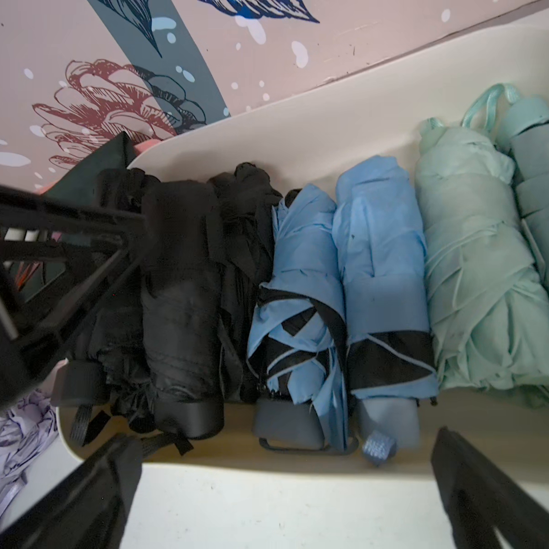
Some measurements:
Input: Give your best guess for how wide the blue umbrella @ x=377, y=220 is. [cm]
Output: 5cm
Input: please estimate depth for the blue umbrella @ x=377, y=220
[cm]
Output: 19cm
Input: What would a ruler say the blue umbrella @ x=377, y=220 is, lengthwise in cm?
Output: 16cm
